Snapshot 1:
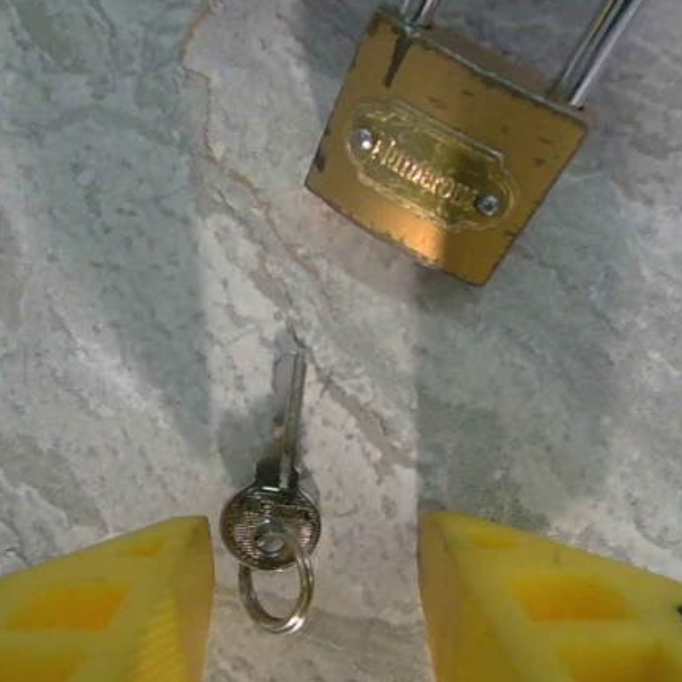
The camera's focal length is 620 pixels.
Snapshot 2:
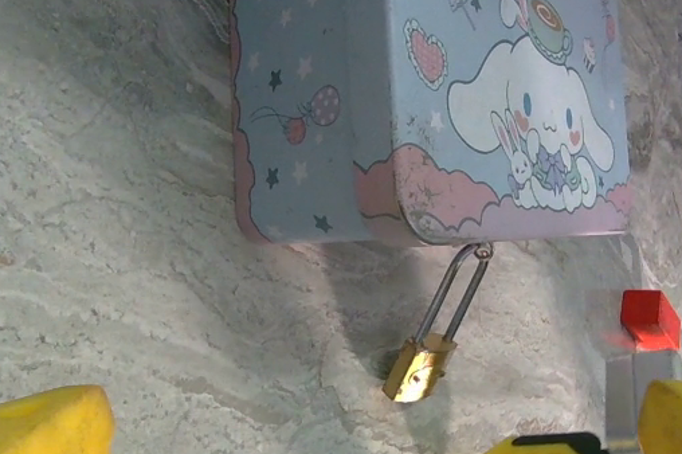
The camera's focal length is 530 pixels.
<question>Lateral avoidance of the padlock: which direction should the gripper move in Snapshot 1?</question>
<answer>Left.</answer>
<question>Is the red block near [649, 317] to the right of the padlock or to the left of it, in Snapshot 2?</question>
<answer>Right.</answer>
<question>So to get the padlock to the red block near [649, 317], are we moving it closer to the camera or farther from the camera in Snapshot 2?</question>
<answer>Farther.</answer>
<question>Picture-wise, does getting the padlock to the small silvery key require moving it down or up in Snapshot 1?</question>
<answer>Down.</answer>
